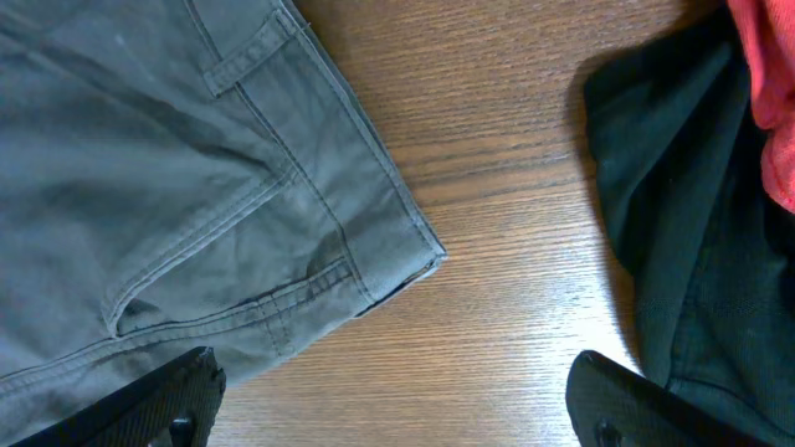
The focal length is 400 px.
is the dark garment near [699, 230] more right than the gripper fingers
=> Yes
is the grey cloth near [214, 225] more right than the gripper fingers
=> No
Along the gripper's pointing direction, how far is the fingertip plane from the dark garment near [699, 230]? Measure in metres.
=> Still 0.068 metres.
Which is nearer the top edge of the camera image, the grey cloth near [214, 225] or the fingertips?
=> The grey cloth near [214, 225] is closer to the top edge than the fingertips.
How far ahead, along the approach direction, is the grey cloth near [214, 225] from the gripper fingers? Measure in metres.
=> Approx. 0.096 metres.
